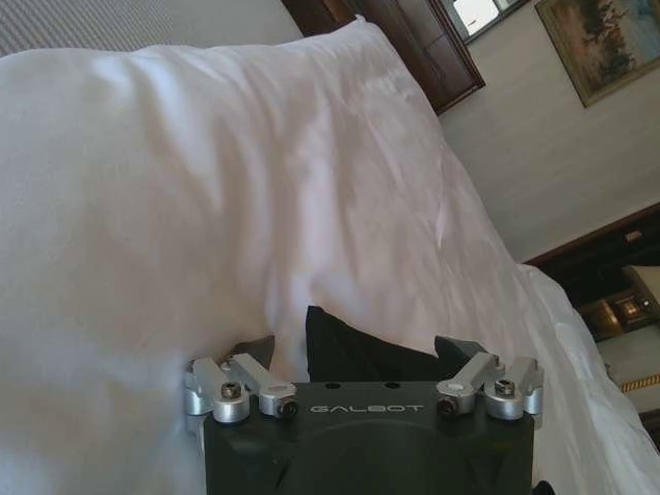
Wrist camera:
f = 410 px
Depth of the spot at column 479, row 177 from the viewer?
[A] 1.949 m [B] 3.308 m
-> B
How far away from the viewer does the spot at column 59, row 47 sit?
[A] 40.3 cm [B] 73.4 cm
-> A
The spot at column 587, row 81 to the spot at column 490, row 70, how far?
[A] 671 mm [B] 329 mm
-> A
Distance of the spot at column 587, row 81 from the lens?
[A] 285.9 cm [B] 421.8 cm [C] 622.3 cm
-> A
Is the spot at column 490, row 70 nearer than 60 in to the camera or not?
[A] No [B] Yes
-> A
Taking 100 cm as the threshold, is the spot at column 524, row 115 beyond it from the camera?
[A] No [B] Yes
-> B
